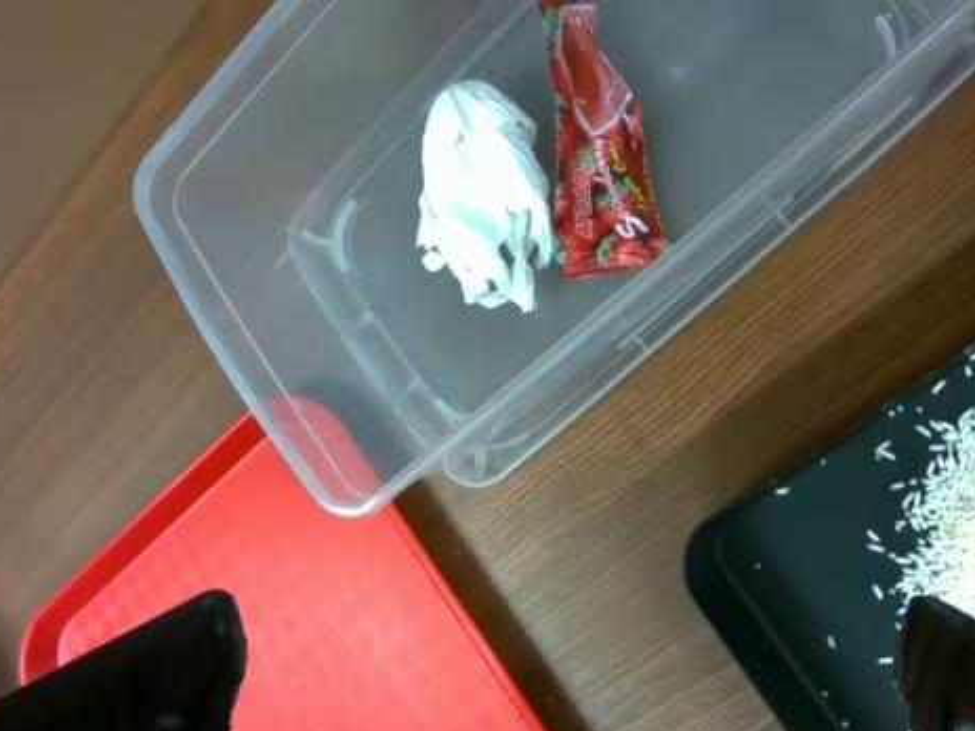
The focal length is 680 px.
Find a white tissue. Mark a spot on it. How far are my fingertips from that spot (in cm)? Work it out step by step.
Where the fingertips would meet: pixel (568, 626), depth ≈ 9.5 cm
White tissue: pixel (484, 181), depth ≈ 31.8 cm
Ahead = object depth − fingertip depth = 31.8 − 9.5 = 22.3 cm
Right of the fingertips ≈ -4.0 cm
Down from the fingertips ≈ -12.5 cm
Total distance = √(ahead² + right² + down²) = √(22.3² + (-4.0)² + (-12.5)²) = 25.9 cm
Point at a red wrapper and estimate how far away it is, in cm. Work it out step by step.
Pixel: (610, 227)
Edge pixels: (558, 139), (641, 126)
Size in pixels = √((641 − 558)² + (139 − 126)²) = 84 px
Real size ≈ 3.9 cm
Distance = focal length × real size ÷ size in pixels = 680 × 3.9 ÷ 84 = 31.6 cm
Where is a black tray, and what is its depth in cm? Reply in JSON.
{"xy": [782, 568], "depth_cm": 30.6}
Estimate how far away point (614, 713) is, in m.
0.330
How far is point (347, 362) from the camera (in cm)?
36.5
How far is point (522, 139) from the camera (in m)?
0.315
